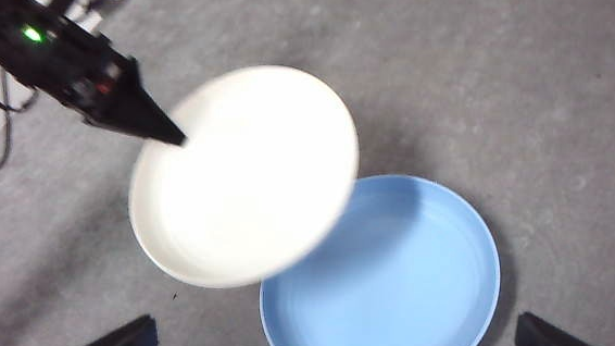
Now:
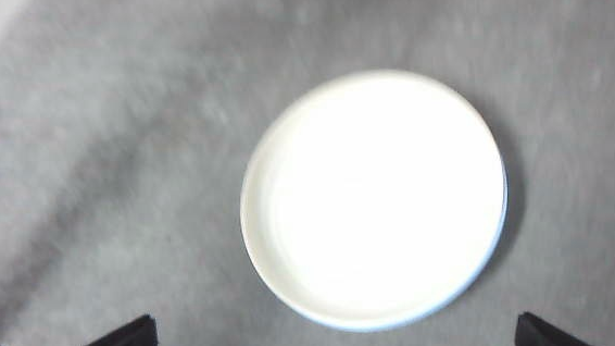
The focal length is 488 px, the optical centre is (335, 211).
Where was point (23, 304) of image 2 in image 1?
out of view
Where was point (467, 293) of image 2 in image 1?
out of view
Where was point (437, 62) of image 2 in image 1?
[440, 158]
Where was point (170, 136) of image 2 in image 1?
hidden
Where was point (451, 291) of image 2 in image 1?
out of view
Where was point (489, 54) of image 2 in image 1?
[487, 156]
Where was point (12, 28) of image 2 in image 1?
hidden
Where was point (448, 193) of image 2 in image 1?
[444, 277]
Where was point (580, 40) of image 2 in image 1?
[569, 152]
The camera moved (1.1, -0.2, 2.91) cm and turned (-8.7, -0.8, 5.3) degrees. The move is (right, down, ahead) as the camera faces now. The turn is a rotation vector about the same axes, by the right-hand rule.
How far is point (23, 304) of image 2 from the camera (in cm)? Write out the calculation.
In image 1: out of view, so can't triangulate
Estimated depth ~ 49.7 cm
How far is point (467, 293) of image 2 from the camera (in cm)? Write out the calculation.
In image 1: out of view, so can't triangulate
Estimated depth ~ 34.5 cm
